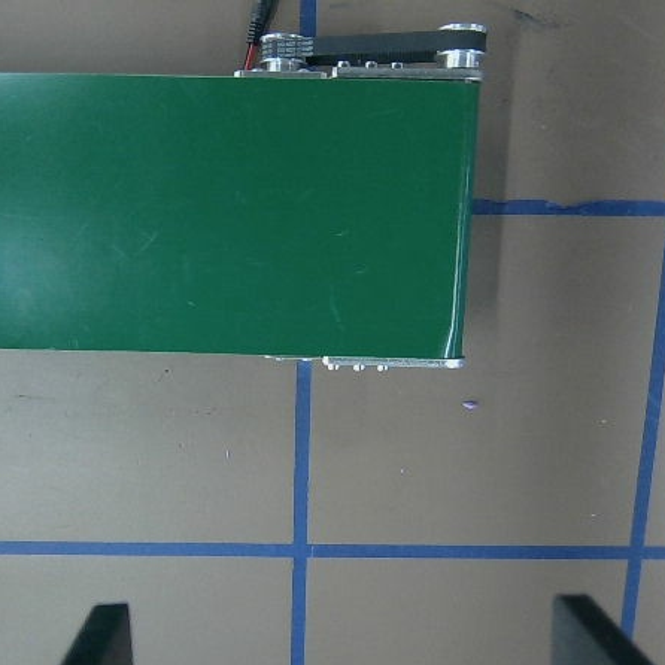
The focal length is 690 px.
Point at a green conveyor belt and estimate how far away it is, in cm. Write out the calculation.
Pixel: (133, 210)
Opposite edges: (141, 350), (142, 76)
Size in pixels = √((142 − 141)² + (350 − 76)²) = 274 px
Actual size ≈ 14.7 cm
Distance from the camera = focal length × actual size / size in pixels = 690 × 14.7 / 274 = 37.0 cm
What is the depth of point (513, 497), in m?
0.48
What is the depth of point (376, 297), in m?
0.38
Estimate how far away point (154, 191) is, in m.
0.38
